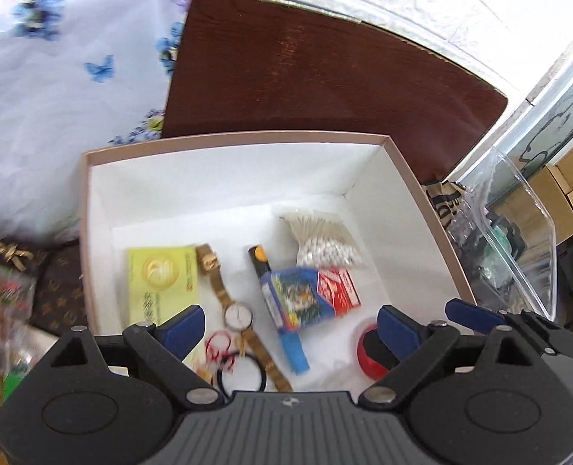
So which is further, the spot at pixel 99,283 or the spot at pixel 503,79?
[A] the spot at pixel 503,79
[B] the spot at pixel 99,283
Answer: A
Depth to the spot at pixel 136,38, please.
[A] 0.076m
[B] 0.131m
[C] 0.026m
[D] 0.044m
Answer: B
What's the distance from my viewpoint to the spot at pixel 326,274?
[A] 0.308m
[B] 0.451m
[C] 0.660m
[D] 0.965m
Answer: A
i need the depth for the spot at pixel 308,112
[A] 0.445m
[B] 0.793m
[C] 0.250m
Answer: C
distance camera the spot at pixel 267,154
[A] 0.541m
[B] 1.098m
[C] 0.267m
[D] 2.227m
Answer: C
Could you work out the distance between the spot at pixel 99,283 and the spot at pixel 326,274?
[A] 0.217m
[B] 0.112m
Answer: A
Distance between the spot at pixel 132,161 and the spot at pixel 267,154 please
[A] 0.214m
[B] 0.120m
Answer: B
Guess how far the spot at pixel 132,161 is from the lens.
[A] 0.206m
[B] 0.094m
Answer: A
